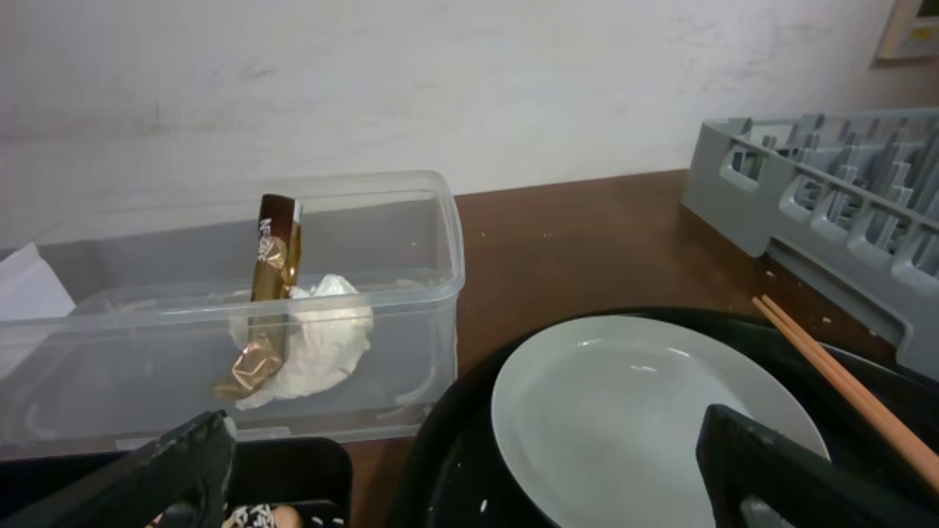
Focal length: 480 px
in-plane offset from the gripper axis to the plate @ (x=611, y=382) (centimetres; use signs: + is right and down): 9.8, 14.6
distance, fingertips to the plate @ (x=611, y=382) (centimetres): 25.9
